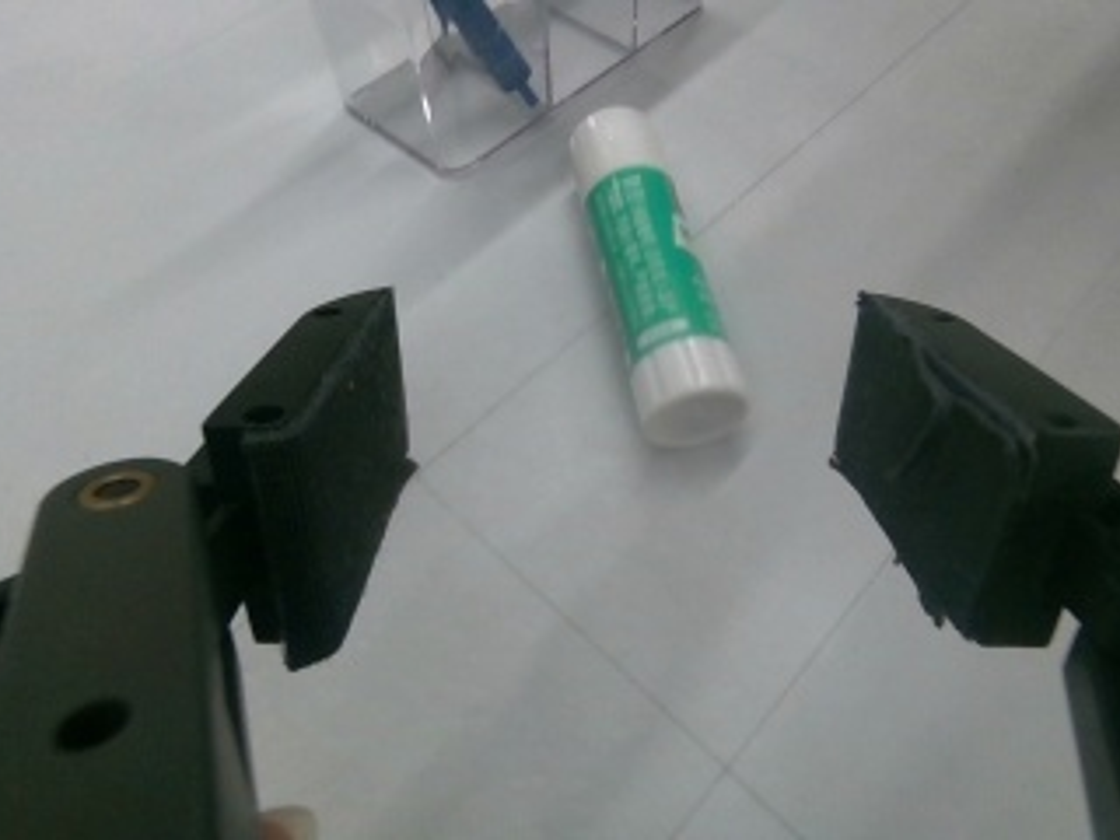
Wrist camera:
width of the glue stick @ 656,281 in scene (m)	0.022
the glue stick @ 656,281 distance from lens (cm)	17.8
